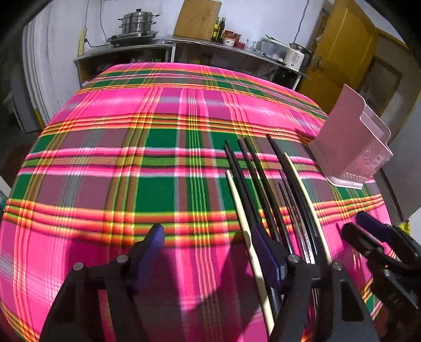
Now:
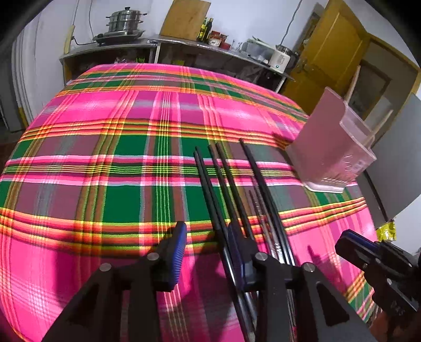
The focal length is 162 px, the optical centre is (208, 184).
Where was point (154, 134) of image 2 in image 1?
[183, 128]
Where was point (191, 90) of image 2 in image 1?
[214, 88]
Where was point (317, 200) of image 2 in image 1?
[340, 194]
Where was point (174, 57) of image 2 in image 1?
[189, 57]
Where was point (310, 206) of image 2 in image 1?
[333, 199]
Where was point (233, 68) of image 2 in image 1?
[249, 66]
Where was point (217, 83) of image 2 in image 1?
[238, 81]
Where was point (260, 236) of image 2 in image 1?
[291, 226]
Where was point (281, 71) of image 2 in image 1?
[297, 70]
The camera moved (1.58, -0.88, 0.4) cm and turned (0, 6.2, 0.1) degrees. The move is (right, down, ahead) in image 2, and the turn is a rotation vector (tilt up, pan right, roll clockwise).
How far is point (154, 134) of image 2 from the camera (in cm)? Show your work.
Match in image 1: (183, 128)
Lens distortion: too large to triangulate
Estimated depth ≈ 18.9 cm
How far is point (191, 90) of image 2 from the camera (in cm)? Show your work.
Match in image 1: (214, 88)
Lens distortion: too large to triangulate
Estimated depth ≈ 29.1 cm
